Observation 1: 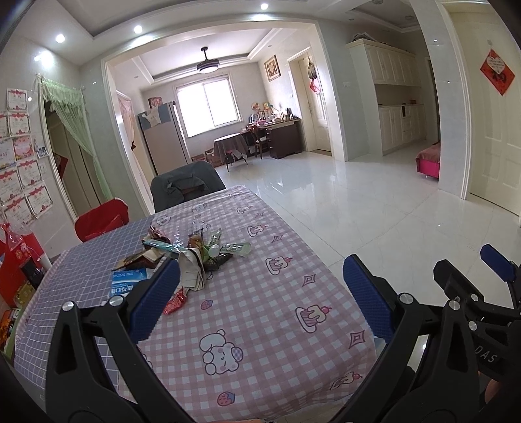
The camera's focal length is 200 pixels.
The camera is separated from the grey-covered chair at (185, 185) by 4.4 ft.
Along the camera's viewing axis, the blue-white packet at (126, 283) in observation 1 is 1.1 ft out.
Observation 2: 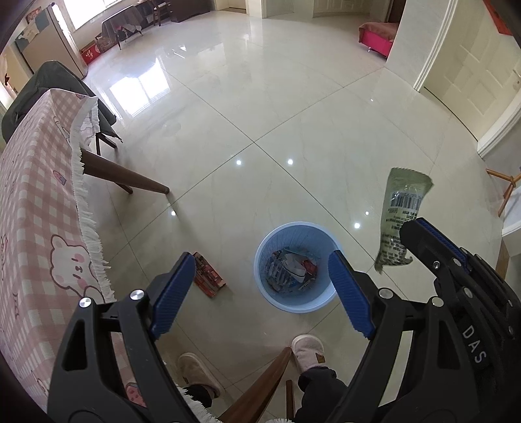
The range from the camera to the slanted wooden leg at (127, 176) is 1.8 ft.
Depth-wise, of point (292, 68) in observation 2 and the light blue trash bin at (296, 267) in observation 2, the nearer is the light blue trash bin at (296, 267) in observation 2.
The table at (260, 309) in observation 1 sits 1.0 ft from the camera.
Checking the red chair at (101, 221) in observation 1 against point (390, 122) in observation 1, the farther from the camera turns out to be point (390, 122) in observation 1.
